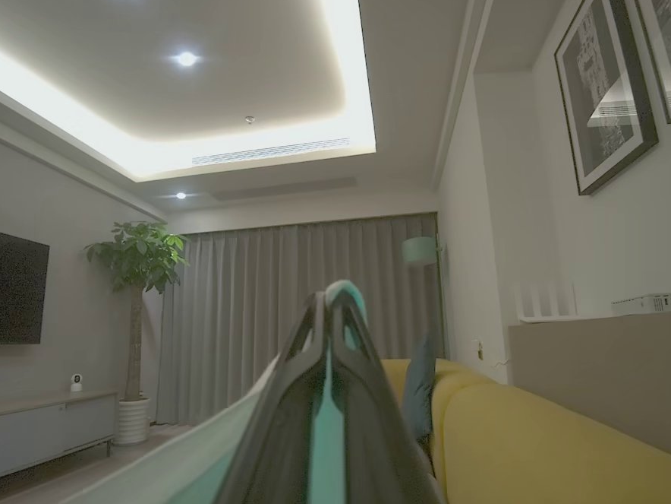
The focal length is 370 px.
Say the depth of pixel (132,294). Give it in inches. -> 140 in
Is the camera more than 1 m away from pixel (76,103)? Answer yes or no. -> yes
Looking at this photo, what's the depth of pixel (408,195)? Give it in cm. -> 391 cm
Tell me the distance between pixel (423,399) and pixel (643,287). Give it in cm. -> 94 cm
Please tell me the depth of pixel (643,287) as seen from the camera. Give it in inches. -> 44 in
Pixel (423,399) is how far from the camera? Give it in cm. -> 167 cm
